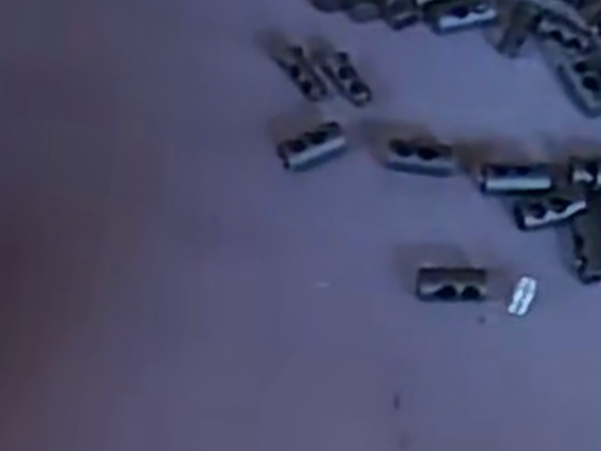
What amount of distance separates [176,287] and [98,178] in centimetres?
3.7

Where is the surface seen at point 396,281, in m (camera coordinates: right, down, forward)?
(0.026, 0.015, 0.312)

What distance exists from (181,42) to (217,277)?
2.87 inches

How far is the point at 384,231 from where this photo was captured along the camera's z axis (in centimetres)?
31.8

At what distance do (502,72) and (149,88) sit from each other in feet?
0.34

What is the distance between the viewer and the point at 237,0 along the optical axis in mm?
347

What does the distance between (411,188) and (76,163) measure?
9.1cm

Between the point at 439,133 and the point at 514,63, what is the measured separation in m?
0.03

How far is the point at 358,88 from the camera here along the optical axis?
1.100 ft

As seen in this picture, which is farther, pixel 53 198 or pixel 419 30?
pixel 419 30

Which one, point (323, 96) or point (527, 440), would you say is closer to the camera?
point (527, 440)

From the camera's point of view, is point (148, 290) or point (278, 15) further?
point (278, 15)

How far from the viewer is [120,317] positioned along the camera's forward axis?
0.30 metres

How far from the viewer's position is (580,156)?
328mm

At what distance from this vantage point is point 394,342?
0.31m

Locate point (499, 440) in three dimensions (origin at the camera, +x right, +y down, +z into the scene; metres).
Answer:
(0.050, 0.054, 0.297)

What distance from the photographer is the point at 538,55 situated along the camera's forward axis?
0.34 metres

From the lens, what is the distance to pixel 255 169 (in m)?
0.32

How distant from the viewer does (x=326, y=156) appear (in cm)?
32.6

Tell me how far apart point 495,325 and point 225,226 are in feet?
0.25

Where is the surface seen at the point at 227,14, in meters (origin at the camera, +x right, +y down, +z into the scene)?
(-0.021, -0.062, 0.345)
